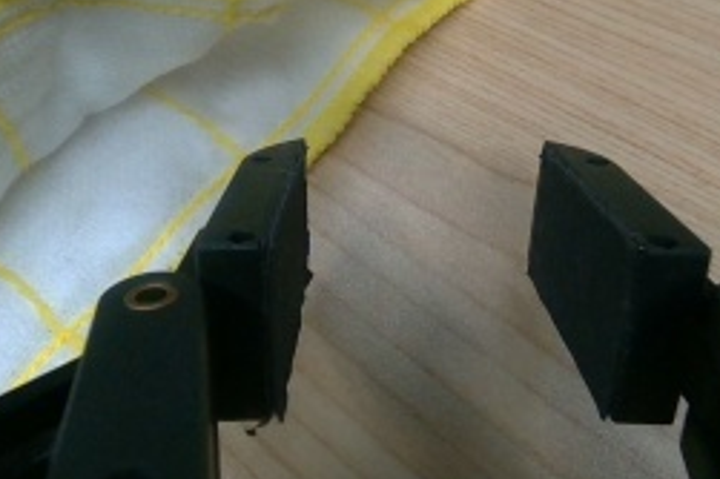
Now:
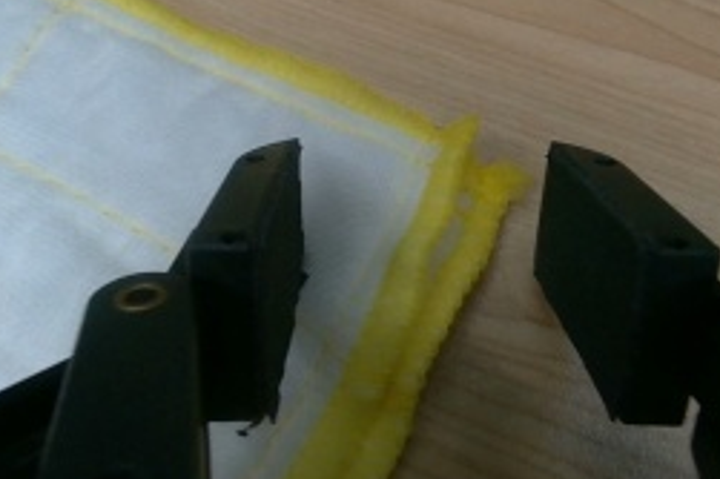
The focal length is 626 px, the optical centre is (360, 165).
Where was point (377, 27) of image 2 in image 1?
out of view
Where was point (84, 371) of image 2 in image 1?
on the gripper
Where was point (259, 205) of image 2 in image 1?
on the gripper
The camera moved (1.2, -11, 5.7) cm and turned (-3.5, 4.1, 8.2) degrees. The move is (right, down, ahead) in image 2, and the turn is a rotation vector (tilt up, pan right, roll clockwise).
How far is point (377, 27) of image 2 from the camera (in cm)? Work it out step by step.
Same point in image 1: out of view, so can't triangulate
Depth ≈ 13.9 cm
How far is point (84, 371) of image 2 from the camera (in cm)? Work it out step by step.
Same point in image 1: it moves with the camera, so can't triangulate
Depth ≈ 5.5 cm
